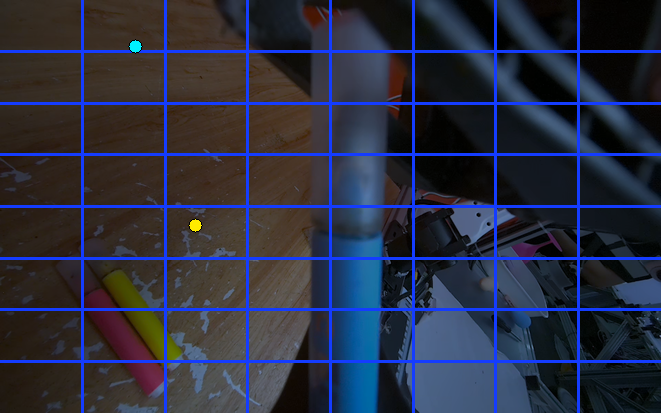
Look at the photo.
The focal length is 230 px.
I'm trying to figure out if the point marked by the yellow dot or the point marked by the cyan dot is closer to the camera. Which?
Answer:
For the point marked by the yellow dot versus the point marked by the cyan dot, closer to the camera is the point marked by the yellow dot.
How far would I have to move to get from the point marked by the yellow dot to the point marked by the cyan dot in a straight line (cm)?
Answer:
The distance of the point marked by the yellow dot from the point marked by the cyan dot is about 29.4 centimeters.
